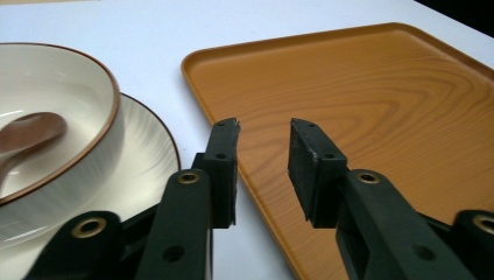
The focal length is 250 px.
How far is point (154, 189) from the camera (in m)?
0.16
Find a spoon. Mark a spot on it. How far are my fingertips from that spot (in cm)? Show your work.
Where the fingertips would meet: pixel (269, 144), depth ≈ 11.2 cm
Spoon: pixel (35, 131), depth ≈ 15.2 cm
Forward = object depth - fingertip depth = 15.2 - 11.2 = 4.0 cm
Right of the fingertips ≈ -13.8 cm
Down from the fingertips ≈ -0.7 cm
Straight-line distance = sqrt(forward^2 + right^2 + down^2) = sqrt(4.0^2 + (-13.8)^2 + (-0.7)^2) = 14.4 cm
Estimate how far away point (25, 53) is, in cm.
14.7
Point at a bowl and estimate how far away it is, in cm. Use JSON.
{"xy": [55, 81], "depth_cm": 15.4}
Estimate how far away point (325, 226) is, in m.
0.09
